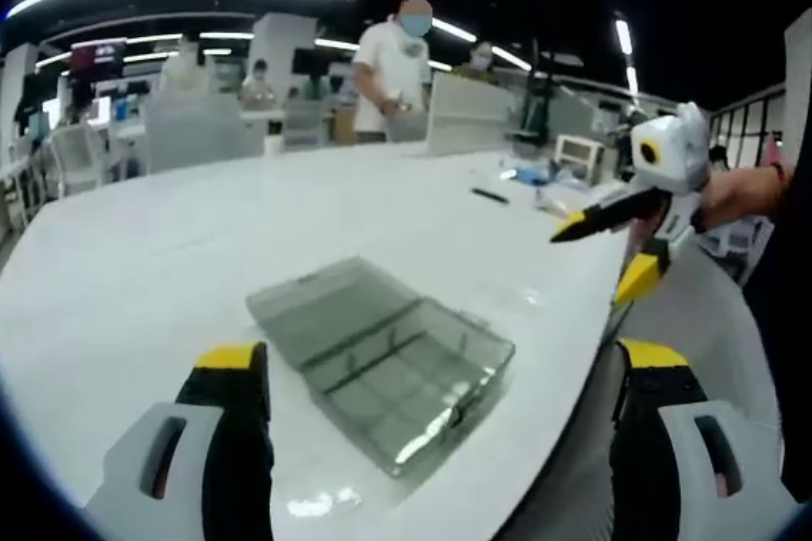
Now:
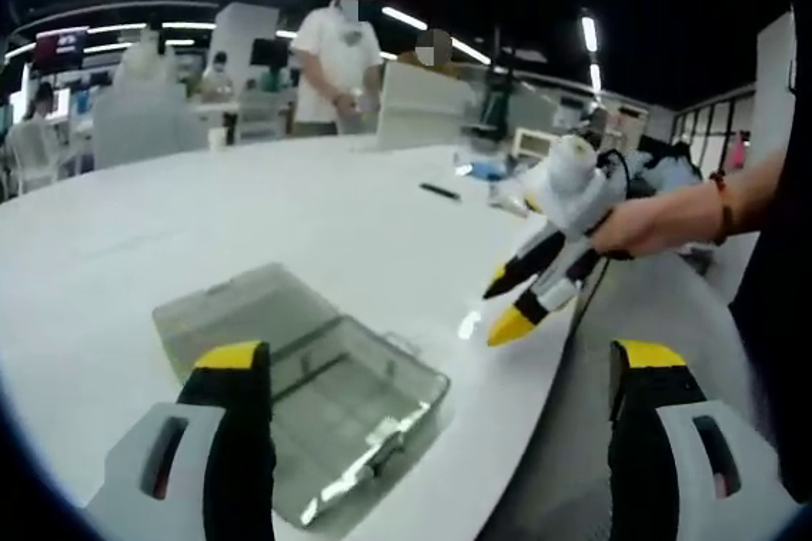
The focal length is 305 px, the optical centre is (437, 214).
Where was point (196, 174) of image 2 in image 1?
[257, 179]
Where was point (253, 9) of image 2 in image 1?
[291, 19]
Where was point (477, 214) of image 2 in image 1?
[525, 216]
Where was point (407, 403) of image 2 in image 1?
[475, 369]
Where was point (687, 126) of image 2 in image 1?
[723, 127]
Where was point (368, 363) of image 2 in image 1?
[444, 336]
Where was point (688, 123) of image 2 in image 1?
[724, 124]
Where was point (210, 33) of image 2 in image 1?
[248, 43]
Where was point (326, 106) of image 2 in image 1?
[374, 114]
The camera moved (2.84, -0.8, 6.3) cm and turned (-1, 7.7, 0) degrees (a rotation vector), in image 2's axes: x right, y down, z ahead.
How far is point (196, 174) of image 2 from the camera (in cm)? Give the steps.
In image 1: (257, 179)
Lens distortion: too large to triangulate
Estimated depth ≈ 61.3 cm
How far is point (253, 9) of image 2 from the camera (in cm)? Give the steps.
In image 1: (291, 19)
Lens distortion: too large to triangulate
Estimated depth ≈ 357.0 cm
